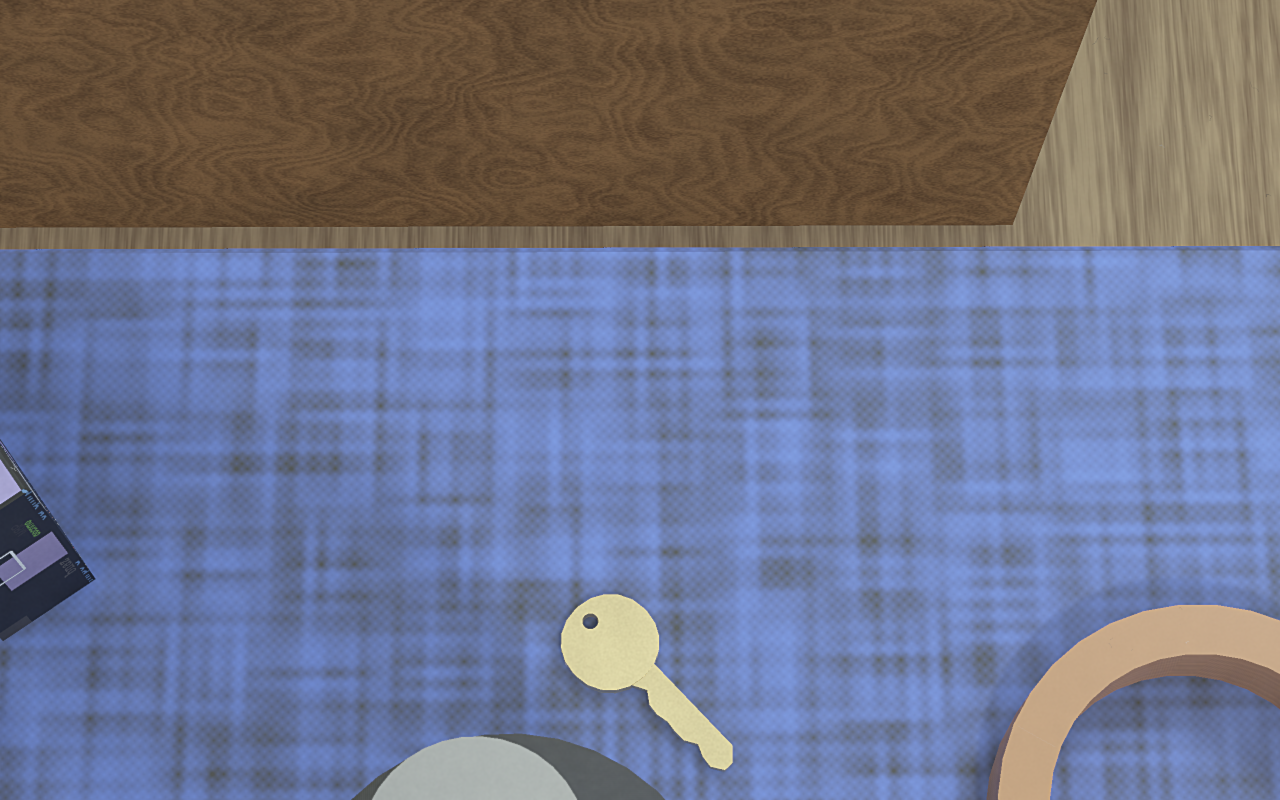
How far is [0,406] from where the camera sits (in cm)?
68.7

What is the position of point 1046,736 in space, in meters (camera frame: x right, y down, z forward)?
(0.096, 0.079, 0.639)

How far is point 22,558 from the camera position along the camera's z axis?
62.9 cm

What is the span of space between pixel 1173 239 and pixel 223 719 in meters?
1.084

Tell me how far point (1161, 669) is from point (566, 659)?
0.145 m

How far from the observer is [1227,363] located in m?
0.694

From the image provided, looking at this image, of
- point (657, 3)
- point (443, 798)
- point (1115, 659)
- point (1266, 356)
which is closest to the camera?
point (443, 798)

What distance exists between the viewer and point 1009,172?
1.568m

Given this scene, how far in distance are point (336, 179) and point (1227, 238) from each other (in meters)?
0.539

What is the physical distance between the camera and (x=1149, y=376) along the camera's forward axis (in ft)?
2.272

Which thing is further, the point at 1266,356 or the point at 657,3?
the point at 657,3

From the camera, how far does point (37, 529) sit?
61.9 centimetres

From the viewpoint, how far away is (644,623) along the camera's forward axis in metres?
0.667

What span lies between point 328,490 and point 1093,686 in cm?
19.5

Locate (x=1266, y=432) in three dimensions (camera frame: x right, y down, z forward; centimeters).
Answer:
(15.9, 0.8, 68.8)

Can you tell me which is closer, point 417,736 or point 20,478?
point 20,478

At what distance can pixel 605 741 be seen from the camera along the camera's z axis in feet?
2.171
